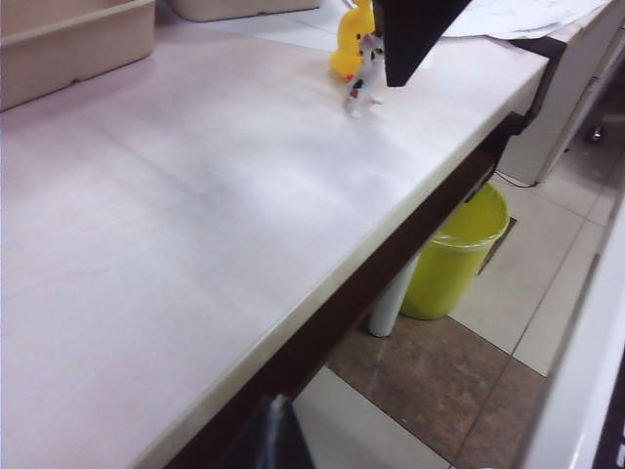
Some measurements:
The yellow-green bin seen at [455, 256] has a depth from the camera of 88.8 centimetres.
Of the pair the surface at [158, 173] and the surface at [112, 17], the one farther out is the surface at [112, 17].
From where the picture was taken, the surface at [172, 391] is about 17.7 centimetres away.
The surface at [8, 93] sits 28.7 centimetres from the camera.
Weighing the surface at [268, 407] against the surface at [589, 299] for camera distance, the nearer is the surface at [268, 407].
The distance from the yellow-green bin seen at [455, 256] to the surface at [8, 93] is 77.6 centimetres.
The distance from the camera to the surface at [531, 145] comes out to 139.6 centimetres.
